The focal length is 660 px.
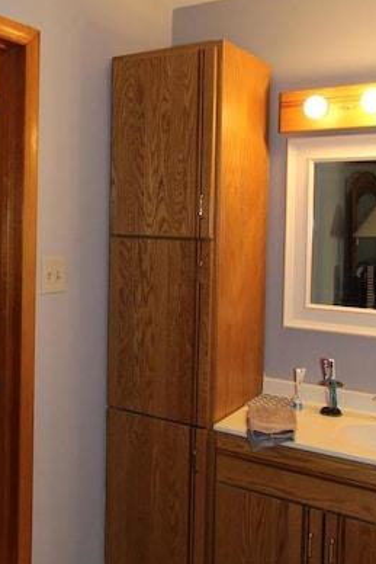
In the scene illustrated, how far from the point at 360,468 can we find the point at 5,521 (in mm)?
1209

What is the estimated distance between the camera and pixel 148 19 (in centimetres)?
281

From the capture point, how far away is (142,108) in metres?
2.49

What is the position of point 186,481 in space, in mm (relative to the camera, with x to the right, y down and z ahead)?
(-21, 742, 2551)

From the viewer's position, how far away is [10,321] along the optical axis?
222 cm

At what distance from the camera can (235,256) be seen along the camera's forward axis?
2.59 metres

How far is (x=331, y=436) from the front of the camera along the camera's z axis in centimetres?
247

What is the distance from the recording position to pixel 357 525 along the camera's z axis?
228cm

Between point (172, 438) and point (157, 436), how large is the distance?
0.06 meters

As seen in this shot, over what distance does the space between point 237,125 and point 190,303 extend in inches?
27.5

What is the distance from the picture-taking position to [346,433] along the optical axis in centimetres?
261

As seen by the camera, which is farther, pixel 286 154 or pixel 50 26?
pixel 286 154

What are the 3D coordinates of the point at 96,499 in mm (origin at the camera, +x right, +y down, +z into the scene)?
(-383, 874, 2700)

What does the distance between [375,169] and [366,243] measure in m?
0.29

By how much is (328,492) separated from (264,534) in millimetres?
295

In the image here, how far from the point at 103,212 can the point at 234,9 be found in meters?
1.11

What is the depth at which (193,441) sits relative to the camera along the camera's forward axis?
2.52 meters

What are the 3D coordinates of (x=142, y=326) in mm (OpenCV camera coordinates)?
(-186, 167, 2583)

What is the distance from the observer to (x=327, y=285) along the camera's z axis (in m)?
2.81
